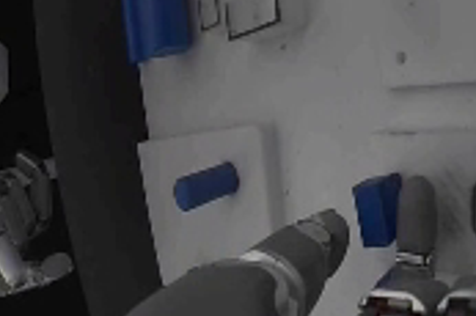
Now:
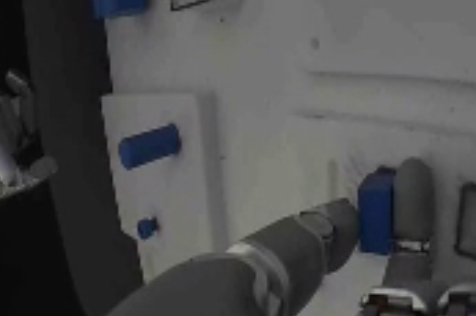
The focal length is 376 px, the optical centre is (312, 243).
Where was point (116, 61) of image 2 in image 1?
[154, 109]
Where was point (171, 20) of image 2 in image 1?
[223, 54]
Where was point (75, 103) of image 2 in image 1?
[107, 157]
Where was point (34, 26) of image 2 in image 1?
[54, 84]
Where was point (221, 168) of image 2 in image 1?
[286, 206]
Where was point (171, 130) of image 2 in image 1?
[228, 168]
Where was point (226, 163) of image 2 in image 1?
[292, 200]
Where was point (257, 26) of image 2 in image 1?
[327, 49]
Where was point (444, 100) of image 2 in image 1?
out of view
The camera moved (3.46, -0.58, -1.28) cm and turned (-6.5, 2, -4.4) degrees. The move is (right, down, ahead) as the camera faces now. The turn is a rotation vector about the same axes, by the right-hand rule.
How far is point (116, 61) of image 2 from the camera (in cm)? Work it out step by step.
Match in image 1: (154, 109)
Lens distortion: too large to triangulate
Estimated depth ~ 26.2 cm
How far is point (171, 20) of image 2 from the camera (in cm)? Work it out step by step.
Match in image 1: (223, 54)
Lens distortion: too large to triangulate
Estimated depth ~ 20.9 cm
